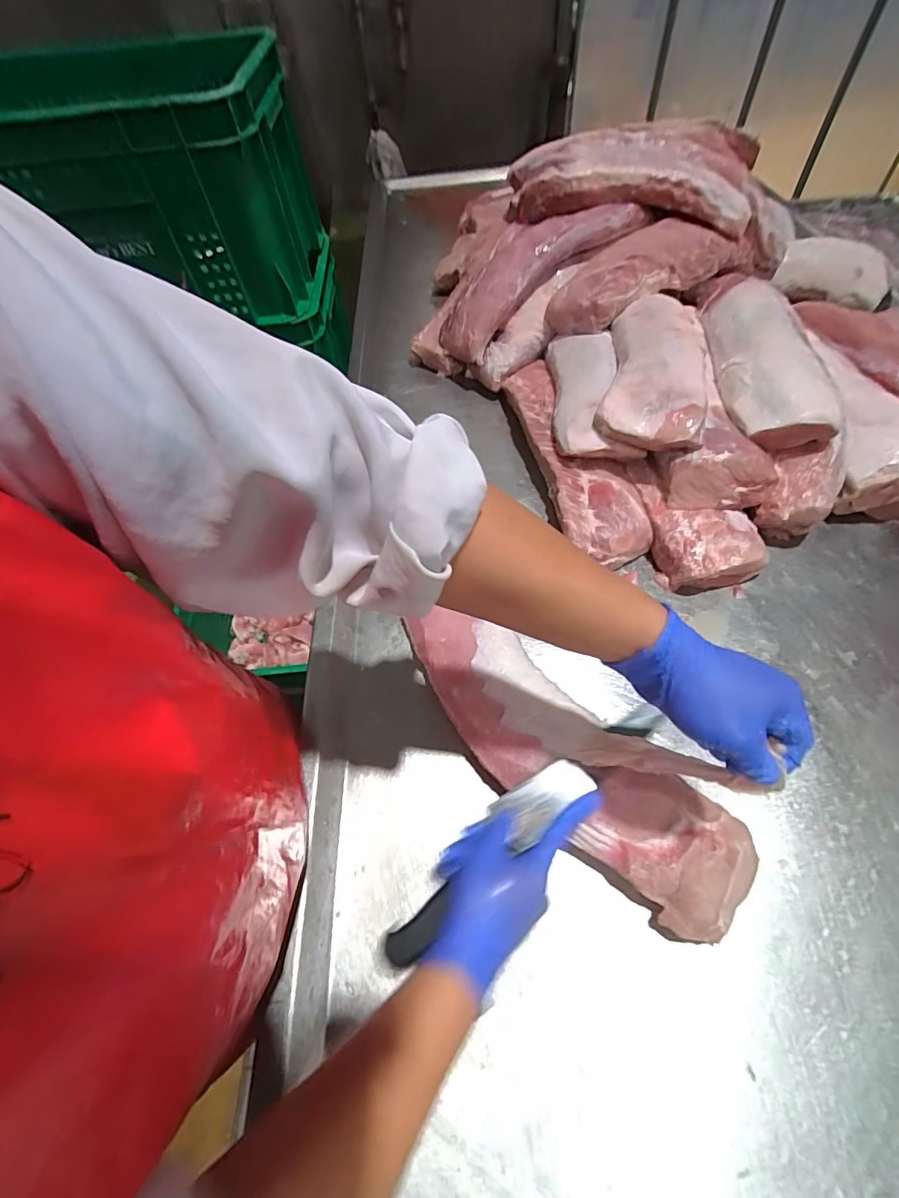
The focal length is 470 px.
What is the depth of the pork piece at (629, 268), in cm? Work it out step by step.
Edges: (551, 333), (737, 244)
Real size ≈ 36.2 cm
Size in pixels = √((737 − 551)² + (333 − 244)²) = 206 px
Distance from the camera = focal length × real size / size in pixels = 470 × 36.2 / 206 = 82.6 cm
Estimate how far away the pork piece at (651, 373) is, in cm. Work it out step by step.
Edges: (655, 294), (655, 452)
Real size ≈ 23.0 cm
Size in pixels = 452 − 294 = 158 px
Distance from the camera = focal length × real size / size in pixels = 470 × 23.0 / 158 = 68.4 cm
